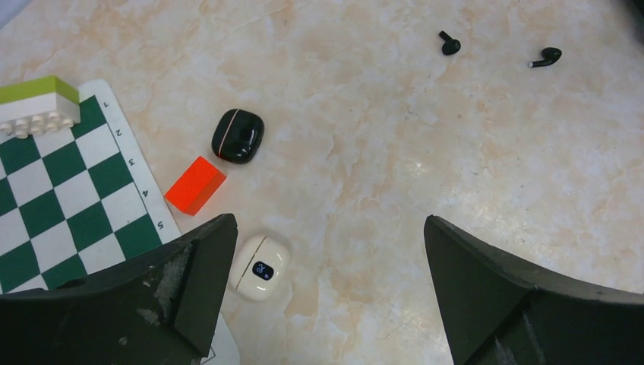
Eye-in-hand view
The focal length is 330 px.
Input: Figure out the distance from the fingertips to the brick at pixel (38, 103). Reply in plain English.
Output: The gap from the gripper tips to the brick at pixel (38, 103) is around 13.4 inches.
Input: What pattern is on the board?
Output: The board has a checkered pattern of alternating squares.
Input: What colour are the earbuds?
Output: Black
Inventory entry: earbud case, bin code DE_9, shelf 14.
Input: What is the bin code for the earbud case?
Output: The bin code is DE_9.
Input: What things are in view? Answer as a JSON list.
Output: ["checkered board", "toy brick with studs", "rectangular block", "dark rounded case", "pale rounded case", "two earbuds", "gripper jaws"]
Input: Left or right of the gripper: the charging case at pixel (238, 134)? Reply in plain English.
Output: In the photo, the charging case at pixel (238, 134) is found to the left of the gripper.
